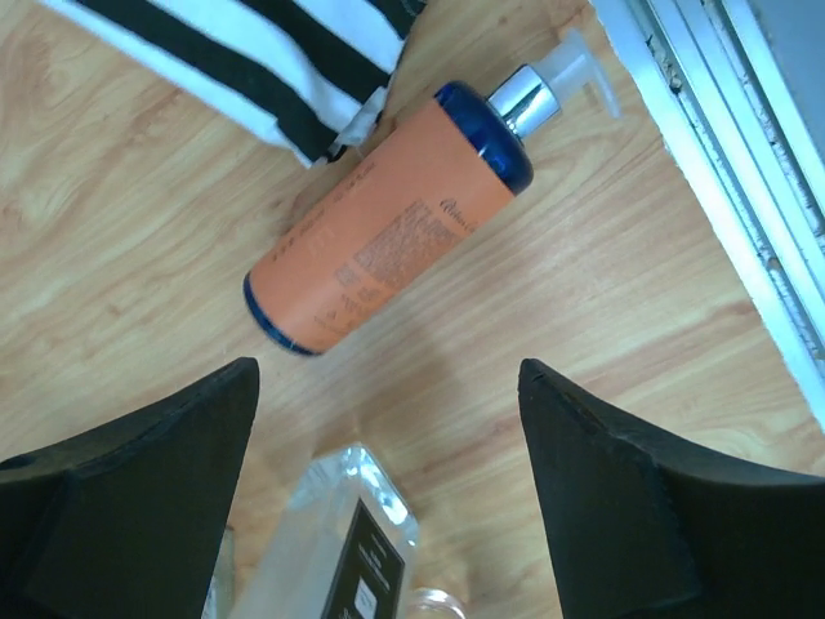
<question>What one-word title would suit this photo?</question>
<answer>Bottle</answer>
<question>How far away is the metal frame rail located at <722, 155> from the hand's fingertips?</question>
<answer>about 8.6 inches</answer>
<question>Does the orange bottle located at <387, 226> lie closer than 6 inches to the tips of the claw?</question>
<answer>yep</answer>
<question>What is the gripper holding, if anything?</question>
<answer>The gripper doesn't appear to be holding anything.</answer>
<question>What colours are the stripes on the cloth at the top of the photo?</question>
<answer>The stripes are black and white.</answer>
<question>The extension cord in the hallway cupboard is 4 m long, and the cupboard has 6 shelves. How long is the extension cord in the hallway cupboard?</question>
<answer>4 m long</answer>
